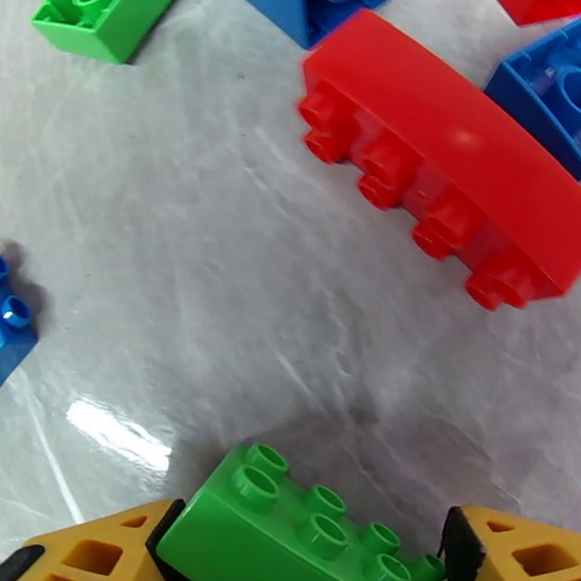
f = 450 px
Vertical TCP aim correction toward the green brick located at [100, 20] (wrist cam) = up
the green brick located at [100, 20] L-R distance from jaws = left by 5.7 centimeters
jaws-to-red block located at [438, 152] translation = right by 1.9 centimeters, up by 7.5 centimeters, forward by 1.7 centimeters
